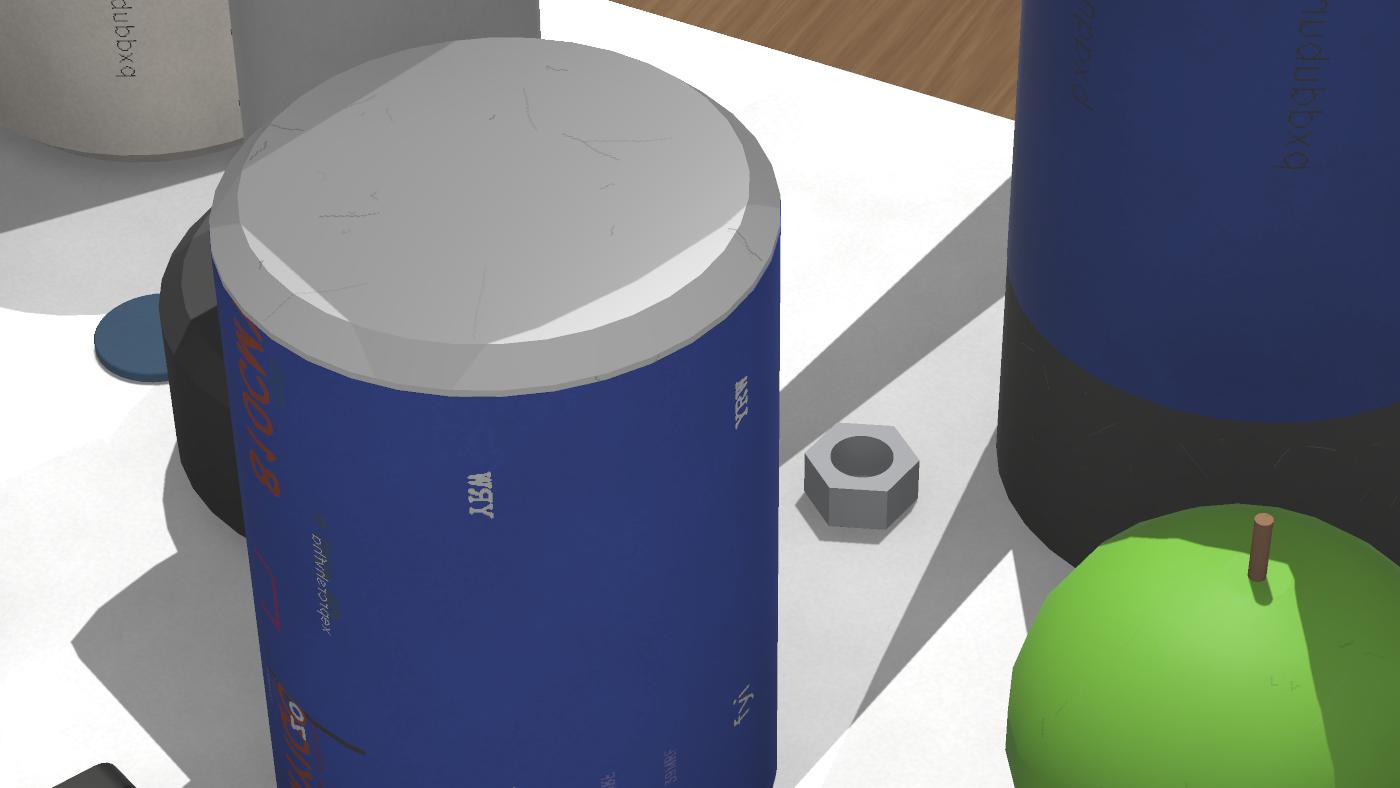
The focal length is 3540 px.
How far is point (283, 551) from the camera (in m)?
0.466
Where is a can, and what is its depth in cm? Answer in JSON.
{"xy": [508, 423], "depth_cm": 43.4}
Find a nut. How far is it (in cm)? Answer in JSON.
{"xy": [861, 458], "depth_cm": 57.6}
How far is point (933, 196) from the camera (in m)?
0.636
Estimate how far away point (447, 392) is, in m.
0.431
